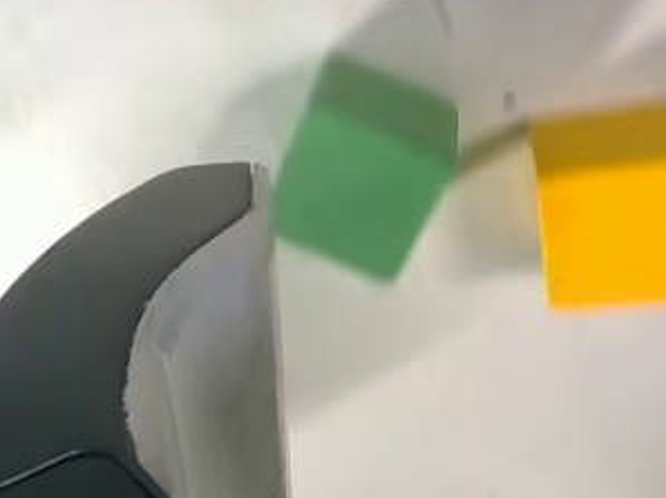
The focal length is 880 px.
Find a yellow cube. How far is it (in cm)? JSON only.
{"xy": [629, 193], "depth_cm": 20.5}
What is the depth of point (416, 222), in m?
0.223
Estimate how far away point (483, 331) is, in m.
0.280
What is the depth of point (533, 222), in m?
0.257
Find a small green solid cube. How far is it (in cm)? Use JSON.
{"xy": [369, 164], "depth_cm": 21.8}
